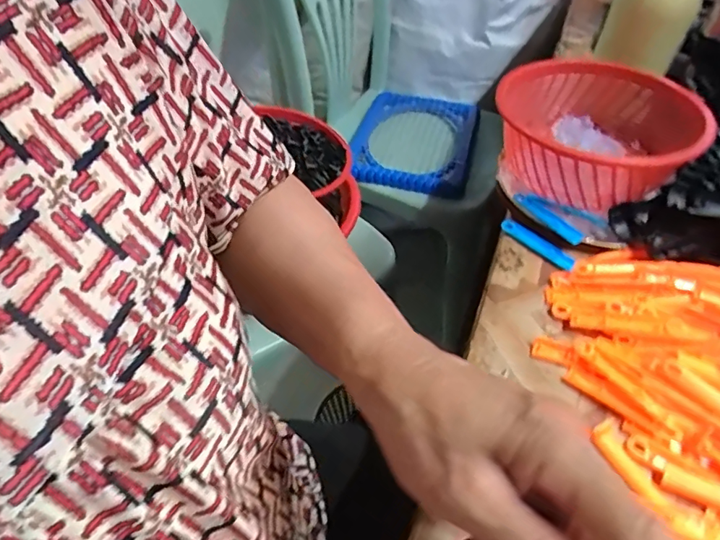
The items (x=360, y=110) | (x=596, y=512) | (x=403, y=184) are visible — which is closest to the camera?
(x=596, y=512)

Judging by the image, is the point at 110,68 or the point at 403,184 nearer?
the point at 110,68

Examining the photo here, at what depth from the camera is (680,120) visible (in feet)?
1.62

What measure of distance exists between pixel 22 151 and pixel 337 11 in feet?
3.05

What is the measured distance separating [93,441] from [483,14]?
44.61 inches

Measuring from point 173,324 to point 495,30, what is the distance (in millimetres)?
1103

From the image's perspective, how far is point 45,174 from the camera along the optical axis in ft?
0.56

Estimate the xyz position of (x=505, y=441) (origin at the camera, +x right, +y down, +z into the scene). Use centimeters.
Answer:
(5.3, 6.3, 18.6)

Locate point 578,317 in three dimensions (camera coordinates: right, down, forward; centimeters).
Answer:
(16.8, 3.6, 39.1)

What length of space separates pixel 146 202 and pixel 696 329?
1.241 feet

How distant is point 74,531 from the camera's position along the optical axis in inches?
6.62

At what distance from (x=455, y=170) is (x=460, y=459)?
856 millimetres

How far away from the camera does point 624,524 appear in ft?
0.54

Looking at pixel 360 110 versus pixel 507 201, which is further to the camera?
pixel 360 110

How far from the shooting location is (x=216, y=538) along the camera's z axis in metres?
0.23

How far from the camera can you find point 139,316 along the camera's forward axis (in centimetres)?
19.2

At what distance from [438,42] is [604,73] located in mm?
703

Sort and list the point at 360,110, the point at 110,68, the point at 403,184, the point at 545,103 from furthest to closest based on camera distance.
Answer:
the point at 360,110 > the point at 403,184 > the point at 545,103 > the point at 110,68

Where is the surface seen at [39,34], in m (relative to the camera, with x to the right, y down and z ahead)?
(-0.111, -0.081, 0.175)

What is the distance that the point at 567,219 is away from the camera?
45.2cm

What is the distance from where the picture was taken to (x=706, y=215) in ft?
1.32

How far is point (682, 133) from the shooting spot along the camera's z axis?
0.50 m

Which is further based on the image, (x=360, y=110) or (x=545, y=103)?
(x=360, y=110)
